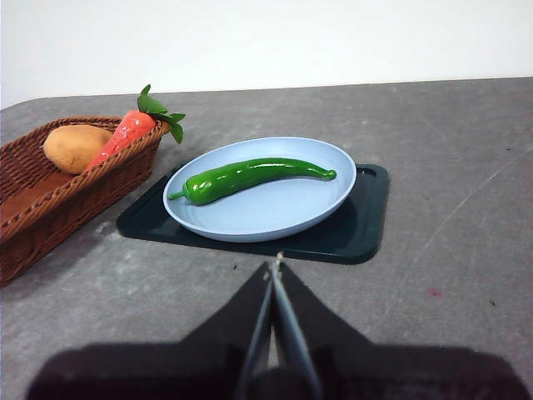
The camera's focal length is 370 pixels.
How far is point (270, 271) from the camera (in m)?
0.119
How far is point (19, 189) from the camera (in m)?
0.466
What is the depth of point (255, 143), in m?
0.466
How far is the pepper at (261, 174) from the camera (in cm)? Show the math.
Physical span ≈ 14.6 cm
Opposite edges: (180, 191), (314, 164)
Span in pixels = sqrt((314 - 180)^2 + (191 - 164)^2) = 137 px
Distance = focal length * physical span / span in pixels = 370 * 14.6 / 137 = 39.4 cm
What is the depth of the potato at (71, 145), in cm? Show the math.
Physical span ≈ 6.1 cm
Opposite edges: (55, 164), (89, 125)
Span in pixels = sqrt((89 - 55)^2 + (164 - 125)^2) = 52 px
Distance = focal length * physical span / span in pixels = 370 * 6.1 / 52 = 43.4 cm
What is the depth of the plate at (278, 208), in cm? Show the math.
Physical span ≈ 18.8 cm
Opposite edges: (164, 204), (355, 175)
Span in pixels = sqrt((355 - 164)^2 + (204 - 175)^2) = 193 px
Distance = focal length * physical span / span in pixels = 370 * 18.8 / 193 = 36.0 cm
